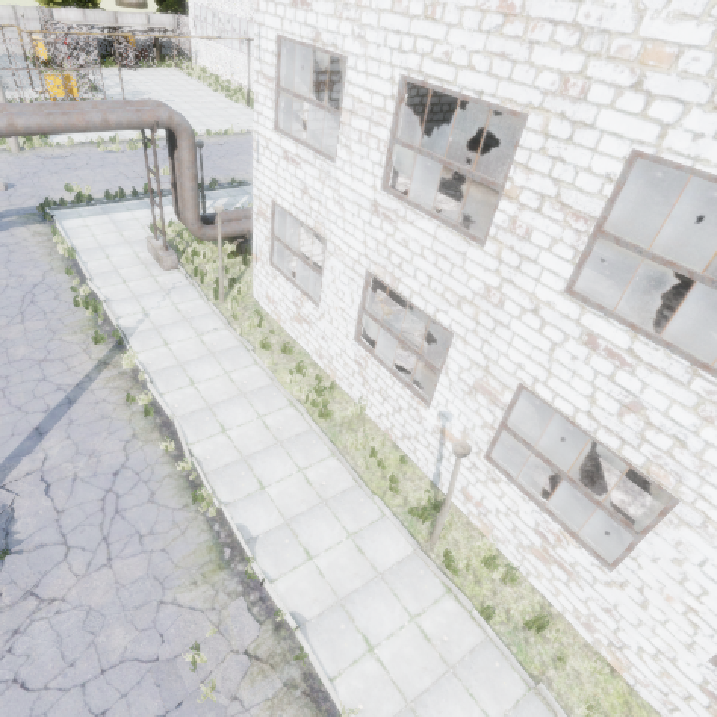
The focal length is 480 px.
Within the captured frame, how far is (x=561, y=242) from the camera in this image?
7.57 metres

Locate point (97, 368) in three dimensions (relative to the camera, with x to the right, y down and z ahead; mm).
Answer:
(-7339, 282, 13024)

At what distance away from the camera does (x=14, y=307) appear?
14.5 meters

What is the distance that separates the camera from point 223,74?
44.6 metres

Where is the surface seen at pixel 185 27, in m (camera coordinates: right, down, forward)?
(-18.24, -34.46, 49.94)

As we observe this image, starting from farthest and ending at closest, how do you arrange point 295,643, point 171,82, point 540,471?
point 171,82
point 540,471
point 295,643

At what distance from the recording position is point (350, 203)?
11.2 meters

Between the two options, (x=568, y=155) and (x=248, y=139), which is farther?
(x=248, y=139)

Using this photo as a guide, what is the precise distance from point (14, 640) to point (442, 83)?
11894mm

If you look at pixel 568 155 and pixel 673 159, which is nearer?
pixel 673 159

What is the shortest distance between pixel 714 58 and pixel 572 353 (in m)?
3.97

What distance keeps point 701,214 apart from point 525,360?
9.44 metres

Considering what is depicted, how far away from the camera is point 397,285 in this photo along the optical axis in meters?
10.8

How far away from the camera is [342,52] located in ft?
32.9

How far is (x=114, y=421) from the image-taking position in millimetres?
11672

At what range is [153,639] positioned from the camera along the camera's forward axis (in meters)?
8.10

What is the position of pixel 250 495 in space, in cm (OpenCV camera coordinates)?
(-246, 309, 1067)

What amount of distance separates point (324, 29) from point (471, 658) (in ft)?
41.6

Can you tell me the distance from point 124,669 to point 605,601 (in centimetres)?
836

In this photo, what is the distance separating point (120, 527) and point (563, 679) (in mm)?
8865

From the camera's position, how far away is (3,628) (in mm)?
7797

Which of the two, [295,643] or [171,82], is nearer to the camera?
[295,643]

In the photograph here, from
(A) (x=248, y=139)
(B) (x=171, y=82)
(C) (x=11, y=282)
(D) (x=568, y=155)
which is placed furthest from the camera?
(B) (x=171, y=82)
